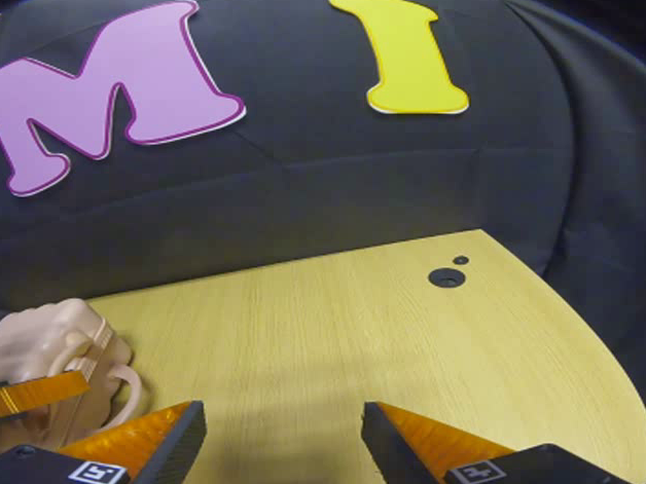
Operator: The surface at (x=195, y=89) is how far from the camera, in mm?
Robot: Approximately 324 millimetres
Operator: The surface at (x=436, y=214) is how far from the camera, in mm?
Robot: Approximately 537 millimetres
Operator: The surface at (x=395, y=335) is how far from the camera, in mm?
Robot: Approximately 353 millimetres
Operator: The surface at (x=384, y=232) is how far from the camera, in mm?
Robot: Approximately 547 millimetres
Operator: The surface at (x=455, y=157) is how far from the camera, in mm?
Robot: Approximately 464 millimetres
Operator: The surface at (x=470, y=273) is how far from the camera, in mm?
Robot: Approximately 450 millimetres
